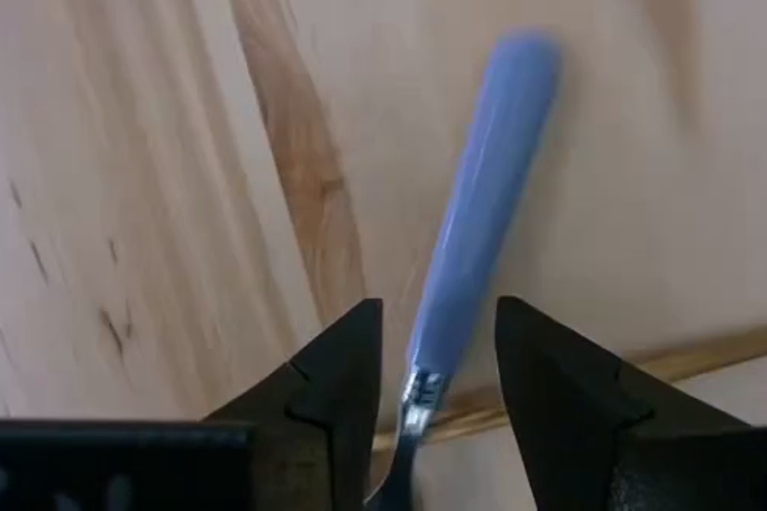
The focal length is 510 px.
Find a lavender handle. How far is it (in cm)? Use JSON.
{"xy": [524, 66], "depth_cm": 11.9}
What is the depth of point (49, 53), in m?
0.12
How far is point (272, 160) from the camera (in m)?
0.12
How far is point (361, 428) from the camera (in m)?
0.08
